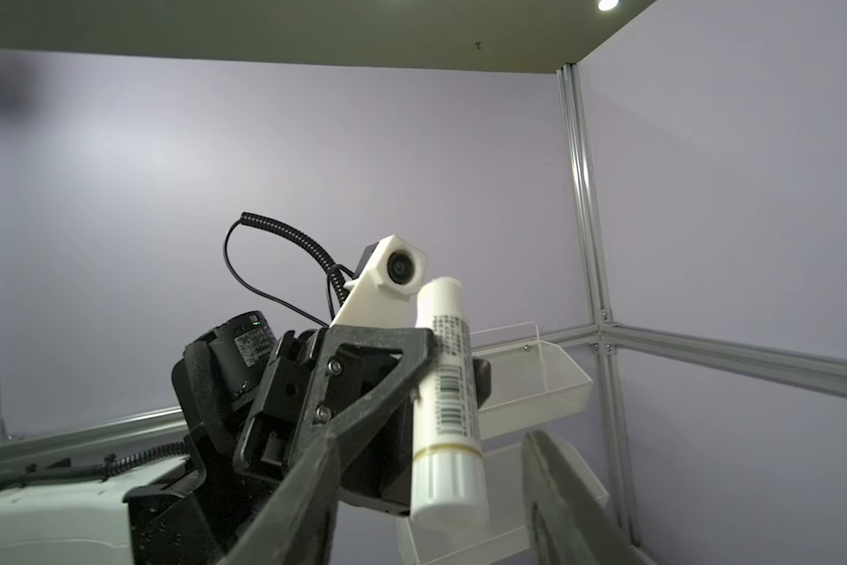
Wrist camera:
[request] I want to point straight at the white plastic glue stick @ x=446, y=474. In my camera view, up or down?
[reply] down
